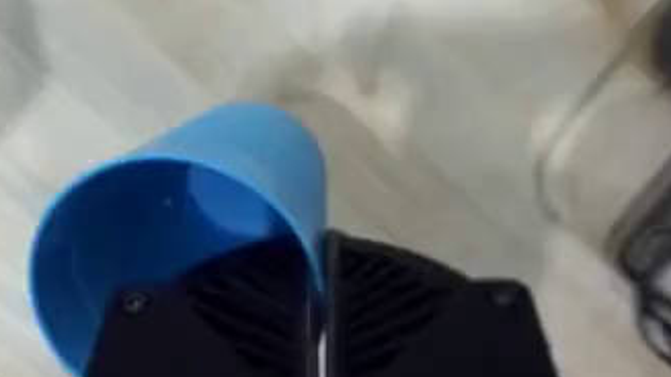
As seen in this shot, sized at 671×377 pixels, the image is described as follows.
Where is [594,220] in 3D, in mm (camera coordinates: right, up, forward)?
(129, -16, 380)

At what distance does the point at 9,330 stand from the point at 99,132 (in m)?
0.123

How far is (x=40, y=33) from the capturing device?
0.373 m

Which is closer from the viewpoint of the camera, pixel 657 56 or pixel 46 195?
pixel 657 56

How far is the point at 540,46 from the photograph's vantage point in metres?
0.365

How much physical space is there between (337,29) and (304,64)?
2.3cm

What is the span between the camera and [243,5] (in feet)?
1.203

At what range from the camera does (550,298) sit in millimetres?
388

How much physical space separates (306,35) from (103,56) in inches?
4.06

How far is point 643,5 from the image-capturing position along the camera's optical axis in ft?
1.177

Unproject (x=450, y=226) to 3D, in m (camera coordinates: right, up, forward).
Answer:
(0.058, -0.019, 0.384)

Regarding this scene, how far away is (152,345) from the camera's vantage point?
0.466ft

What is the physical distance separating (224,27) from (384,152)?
101 millimetres

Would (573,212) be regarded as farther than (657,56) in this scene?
Yes

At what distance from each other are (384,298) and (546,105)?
0.236 meters

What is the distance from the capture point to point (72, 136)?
384 mm

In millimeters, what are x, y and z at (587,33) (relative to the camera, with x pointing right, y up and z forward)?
(120, 74, 362)

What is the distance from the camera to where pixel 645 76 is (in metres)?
0.366

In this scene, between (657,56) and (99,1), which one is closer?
(657,56)

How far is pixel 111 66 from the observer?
375mm

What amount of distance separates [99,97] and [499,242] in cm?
21.7
